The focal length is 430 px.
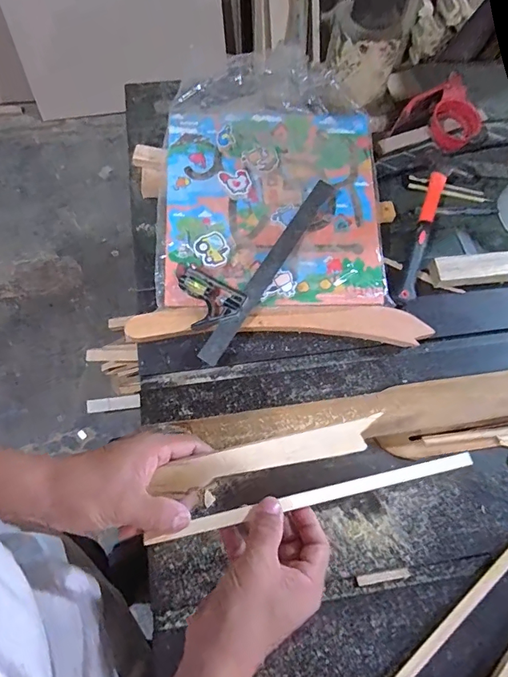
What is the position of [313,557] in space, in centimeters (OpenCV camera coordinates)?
(5.0, 18.5, 36.7)

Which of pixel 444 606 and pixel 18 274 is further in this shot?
pixel 18 274

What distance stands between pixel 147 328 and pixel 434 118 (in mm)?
568

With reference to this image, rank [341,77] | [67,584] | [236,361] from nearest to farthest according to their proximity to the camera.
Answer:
[67,584] < [236,361] < [341,77]

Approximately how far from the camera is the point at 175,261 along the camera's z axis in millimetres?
594

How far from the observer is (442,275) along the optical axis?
0.60 m

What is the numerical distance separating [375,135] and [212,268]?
1.215 ft

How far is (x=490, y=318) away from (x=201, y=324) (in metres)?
0.40

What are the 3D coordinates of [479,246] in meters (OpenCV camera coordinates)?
(0.342, -0.140, 0.661)

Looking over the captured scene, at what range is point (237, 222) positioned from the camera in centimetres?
60.4

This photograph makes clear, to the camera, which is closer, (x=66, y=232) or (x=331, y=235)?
(x=331, y=235)

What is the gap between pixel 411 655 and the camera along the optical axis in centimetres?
45.6

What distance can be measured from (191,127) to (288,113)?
14.6 cm

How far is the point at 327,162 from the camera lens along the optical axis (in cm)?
64.3

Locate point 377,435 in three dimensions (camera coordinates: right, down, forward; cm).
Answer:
(14.8, 11.7, 52.4)

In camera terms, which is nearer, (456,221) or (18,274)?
(456,221)

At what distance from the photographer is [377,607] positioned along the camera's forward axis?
0.48 metres

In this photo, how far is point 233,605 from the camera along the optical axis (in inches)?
12.53

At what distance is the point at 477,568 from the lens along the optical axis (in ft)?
1.62

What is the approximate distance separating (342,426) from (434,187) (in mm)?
445

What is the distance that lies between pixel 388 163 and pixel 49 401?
1.24 metres

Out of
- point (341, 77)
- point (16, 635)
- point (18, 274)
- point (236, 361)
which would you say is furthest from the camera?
point (18, 274)

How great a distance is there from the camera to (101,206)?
63.93 inches
